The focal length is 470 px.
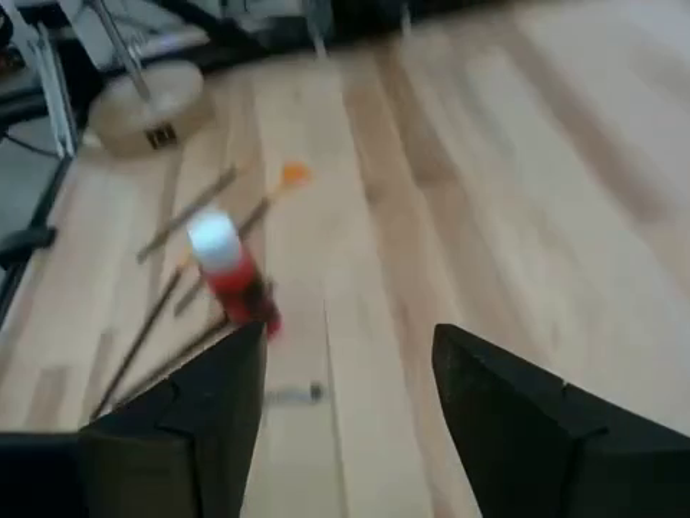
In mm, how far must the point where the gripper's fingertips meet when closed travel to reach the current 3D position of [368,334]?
207

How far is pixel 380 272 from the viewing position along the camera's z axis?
1.137 ft

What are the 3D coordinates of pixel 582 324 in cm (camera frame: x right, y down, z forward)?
(14.5, 4.0, 29.7)

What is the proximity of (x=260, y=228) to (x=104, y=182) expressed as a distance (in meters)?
0.211

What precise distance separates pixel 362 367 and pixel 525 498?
0.230m

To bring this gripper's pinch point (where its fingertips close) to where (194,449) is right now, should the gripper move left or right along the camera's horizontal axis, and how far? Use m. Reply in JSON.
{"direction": "left", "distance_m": 0.021}

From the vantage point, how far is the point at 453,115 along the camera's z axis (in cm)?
45.4

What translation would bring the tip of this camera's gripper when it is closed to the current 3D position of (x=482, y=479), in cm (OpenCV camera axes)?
(2.3, 2.0, -2.5)

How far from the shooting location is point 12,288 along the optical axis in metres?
0.396

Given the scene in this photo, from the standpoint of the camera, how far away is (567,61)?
1.584ft

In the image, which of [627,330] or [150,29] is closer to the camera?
[627,330]

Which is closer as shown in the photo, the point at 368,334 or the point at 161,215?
the point at 368,334

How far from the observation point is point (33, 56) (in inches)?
20.54

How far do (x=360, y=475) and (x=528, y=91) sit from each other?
38.5 cm

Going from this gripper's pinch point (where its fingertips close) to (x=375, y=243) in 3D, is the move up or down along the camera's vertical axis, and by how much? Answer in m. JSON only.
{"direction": "up", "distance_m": 0.031}

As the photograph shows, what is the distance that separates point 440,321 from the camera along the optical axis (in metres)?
0.312

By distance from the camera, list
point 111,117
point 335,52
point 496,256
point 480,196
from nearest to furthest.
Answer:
point 496,256, point 480,196, point 111,117, point 335,52

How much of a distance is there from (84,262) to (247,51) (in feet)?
1.113

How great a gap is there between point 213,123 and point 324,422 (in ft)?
1.227

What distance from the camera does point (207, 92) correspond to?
1.735 ft

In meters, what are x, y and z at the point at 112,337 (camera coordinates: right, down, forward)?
(-0.178, 0.060, 0.343)

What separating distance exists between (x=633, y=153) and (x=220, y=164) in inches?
14.28

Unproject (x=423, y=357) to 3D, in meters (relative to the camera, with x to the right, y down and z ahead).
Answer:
(0.048, 0.062, 0.297)

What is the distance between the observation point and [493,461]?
8.1 cm

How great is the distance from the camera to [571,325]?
0.974 ft

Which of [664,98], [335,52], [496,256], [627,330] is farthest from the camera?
[335,52]
